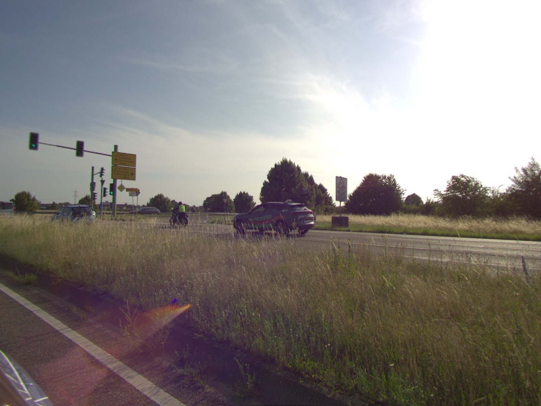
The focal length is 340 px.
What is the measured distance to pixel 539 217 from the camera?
110 feet

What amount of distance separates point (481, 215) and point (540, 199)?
7.01 metres

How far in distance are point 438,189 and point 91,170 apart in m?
47.5

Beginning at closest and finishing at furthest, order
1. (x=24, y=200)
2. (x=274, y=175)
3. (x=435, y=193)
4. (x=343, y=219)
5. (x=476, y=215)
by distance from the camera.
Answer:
(x=343, y=219) < (x=476, y=215) < (x=435, y=193) < (x=274, y=175) < (x=24, y=200)

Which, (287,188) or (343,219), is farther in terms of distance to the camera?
(287,188)

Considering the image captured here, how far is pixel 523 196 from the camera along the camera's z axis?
34.3m

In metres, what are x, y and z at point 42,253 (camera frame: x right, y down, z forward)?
(-5.72, 1.25, 8.69)

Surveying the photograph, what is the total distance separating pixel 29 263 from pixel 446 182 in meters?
39.0

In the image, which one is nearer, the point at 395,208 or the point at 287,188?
the point at 287,188

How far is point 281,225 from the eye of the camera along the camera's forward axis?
15031 mm

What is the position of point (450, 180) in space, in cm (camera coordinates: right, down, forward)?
(1940, -237, 3562)

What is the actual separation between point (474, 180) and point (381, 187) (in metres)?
27.6

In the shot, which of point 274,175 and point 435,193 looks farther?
point 274,175

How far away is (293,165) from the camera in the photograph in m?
43.6

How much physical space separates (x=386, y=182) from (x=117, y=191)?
45937 millimetres

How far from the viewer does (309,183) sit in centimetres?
5662

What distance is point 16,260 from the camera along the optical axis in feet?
28.4

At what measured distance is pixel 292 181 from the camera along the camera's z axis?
136ft

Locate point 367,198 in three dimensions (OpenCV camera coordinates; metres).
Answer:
(17.54, -0.79, 60.10)

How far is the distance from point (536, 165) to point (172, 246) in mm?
40145

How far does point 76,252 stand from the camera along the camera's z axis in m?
8.54

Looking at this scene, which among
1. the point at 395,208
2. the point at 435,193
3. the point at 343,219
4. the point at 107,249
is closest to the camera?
the point at 107,249

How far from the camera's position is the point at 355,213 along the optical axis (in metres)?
62.0
